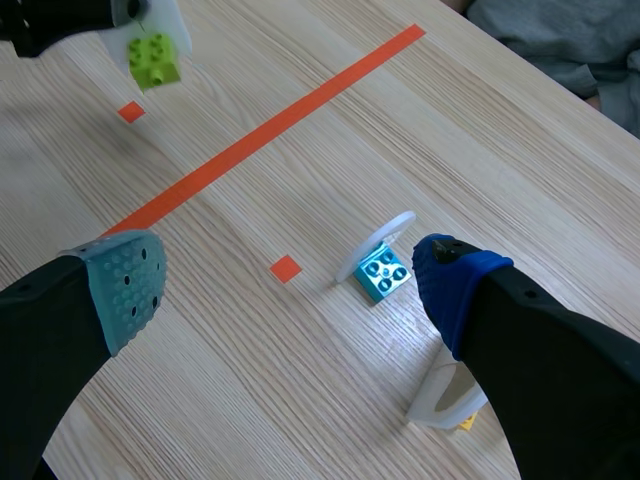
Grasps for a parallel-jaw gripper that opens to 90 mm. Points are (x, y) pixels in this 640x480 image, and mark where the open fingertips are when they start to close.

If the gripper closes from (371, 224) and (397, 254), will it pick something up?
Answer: Yes

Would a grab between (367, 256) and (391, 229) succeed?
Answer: No

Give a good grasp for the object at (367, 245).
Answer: [[367, 227], [391, 258]]

